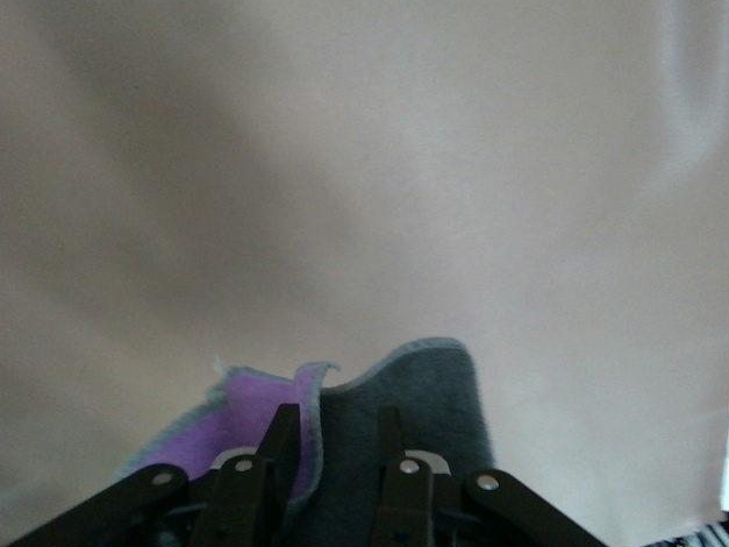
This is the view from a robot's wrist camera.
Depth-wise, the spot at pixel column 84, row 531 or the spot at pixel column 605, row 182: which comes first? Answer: The spot at pixel column 84, row 531.
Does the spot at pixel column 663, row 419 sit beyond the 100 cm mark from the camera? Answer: No.
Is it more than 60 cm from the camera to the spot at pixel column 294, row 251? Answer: No.
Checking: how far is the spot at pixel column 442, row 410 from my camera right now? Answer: About 15.8 cm.
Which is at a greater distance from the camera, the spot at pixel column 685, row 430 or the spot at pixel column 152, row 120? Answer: The spot at pixel column 685, row 430.
